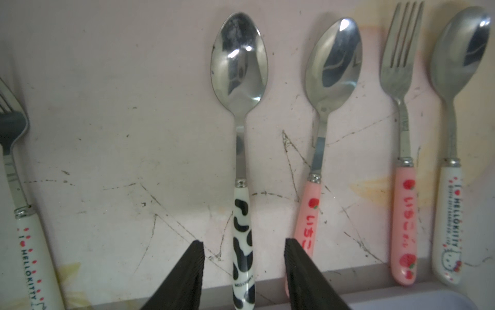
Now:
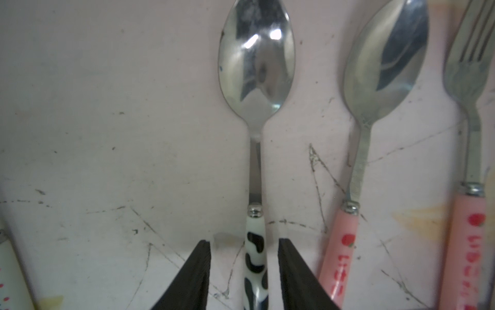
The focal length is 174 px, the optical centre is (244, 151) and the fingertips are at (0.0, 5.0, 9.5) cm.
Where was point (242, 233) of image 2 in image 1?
[231, 203]
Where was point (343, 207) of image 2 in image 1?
[309, 178]
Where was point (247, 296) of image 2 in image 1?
[235, 254]
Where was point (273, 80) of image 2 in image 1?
[250, 81]
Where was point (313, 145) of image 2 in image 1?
[285, 131]
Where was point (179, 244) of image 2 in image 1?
[180, 214]
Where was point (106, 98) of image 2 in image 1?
[122, 96]
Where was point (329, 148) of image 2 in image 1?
[298, 133]
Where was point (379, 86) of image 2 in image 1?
[328, 84]
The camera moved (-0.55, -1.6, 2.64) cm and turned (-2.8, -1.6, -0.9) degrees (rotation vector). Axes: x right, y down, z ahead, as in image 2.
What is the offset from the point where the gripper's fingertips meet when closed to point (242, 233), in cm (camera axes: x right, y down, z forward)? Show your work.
Match in image 1: (231, 203)
Lens distortion: small
Without the rotation = (231, 203) rotated by (2.8, 1.6, 0.9) degrees = (235, 194)
Shift in y = 194 − 233 = -39 px
Pixels from centre = 194 − 151 = 43 px
Depth = (focal length × move down − pixels from centre × move ahead) ÷ shift = (174 × (-1.6) − 43 × 2.64) ÷ (-39) = (-278.4 − 113.52) ÷ (-39) = -391.92 ÷ (-39) = 10.0 cm
Right of the camera ≈ -0.1 cm
Down from the camera ≈ 4.4 cm
Offset = (right, down, depth) − fingertips = (-0.1, 4.4, 10.0) − (0.0, 5.0, 9.5) = (-0.1, -0.6, 0.5) cm
Between the fingers? maybe
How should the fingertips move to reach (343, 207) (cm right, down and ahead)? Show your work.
Match in image 1: (309, 178)
Lens distortion: small
Without the rotation = (309, 178) rotated by (2.8, 1.6, 0.9) degrees = (314, 171)
Shift in y = 171 − 207 = -36 px
Pixels from centre = 171 − 151 = 20 px
Depth = (focal length × move down − pixels from centre × move ahead) ÷ shift = (174 × (-1.6) − 20 × 2.64) ÷ (-36) = (-278.4 − 52.8) ÷ (-36) = -331.2 ÷ (-36) = 9.2 cm
Right of the camera ≈ 5.2 cm
Down from the camera ≈ 2.7 cm
Offset = (right, down, depth) − fingertips = (5.2, 2.7, 9.2) − (0.0, 5.0, 9.5) = (5.2, -2.3, -0.3) cm
Between the fingers? no
